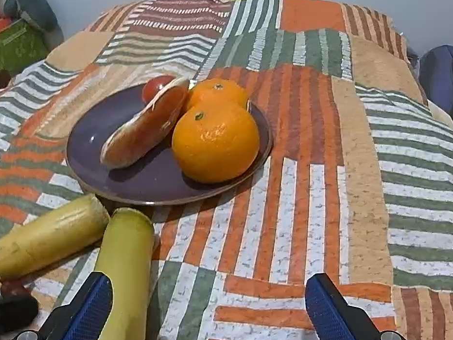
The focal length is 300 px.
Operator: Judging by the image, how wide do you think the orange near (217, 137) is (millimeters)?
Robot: I'd put it at 65 millimeters.
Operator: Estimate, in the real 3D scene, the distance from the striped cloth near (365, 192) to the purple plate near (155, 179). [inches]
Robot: Straight line: 6.9 inches.
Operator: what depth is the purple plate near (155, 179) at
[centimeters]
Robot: 25.0 centimeters, roughly.
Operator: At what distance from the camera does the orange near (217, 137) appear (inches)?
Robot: Close to 8.1 inches.
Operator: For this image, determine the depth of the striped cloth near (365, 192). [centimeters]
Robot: I'd estimate 22.3 centimeters.
